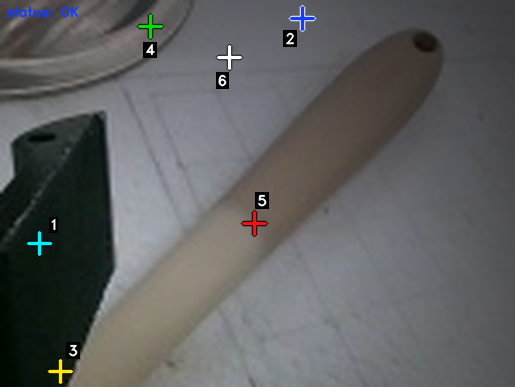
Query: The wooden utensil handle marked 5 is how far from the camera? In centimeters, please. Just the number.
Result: 16.1
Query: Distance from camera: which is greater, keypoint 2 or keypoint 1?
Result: keypoint 2
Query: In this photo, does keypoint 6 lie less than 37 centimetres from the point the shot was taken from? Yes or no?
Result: Yes
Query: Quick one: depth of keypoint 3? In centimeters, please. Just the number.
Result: 8.3
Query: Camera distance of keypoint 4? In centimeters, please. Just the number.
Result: 20.1
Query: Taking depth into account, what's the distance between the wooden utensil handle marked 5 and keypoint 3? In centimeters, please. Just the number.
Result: 8.2
